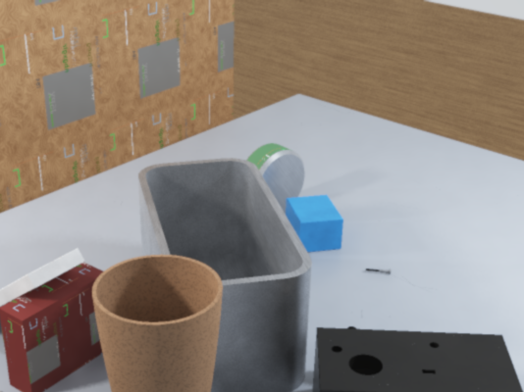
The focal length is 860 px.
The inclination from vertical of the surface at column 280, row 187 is 0°.
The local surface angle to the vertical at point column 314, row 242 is 0°.
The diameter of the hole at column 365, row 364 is 3cm.
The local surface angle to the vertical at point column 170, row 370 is 6°.
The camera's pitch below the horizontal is 26°.
